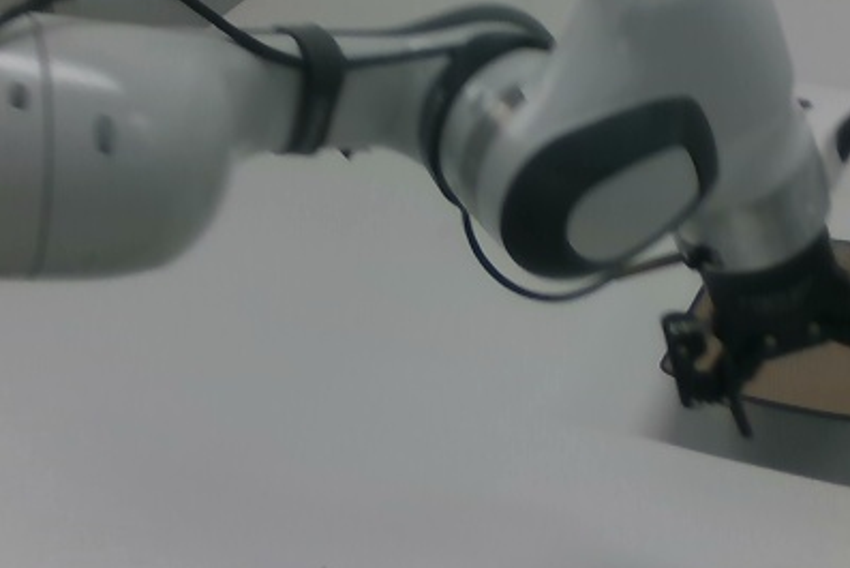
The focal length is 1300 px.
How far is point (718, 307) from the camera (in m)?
0.74
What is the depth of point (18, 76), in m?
0.49
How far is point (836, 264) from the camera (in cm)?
72.4
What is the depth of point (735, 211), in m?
0.66
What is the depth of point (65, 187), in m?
0.49
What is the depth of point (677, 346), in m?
0.76
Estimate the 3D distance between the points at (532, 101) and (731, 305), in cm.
19.3
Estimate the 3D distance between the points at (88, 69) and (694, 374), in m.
0.43
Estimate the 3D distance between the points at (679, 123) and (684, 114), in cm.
0.5
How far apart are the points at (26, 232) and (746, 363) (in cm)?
44.6
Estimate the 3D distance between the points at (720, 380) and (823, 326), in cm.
7.9
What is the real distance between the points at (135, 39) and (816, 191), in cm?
35.9
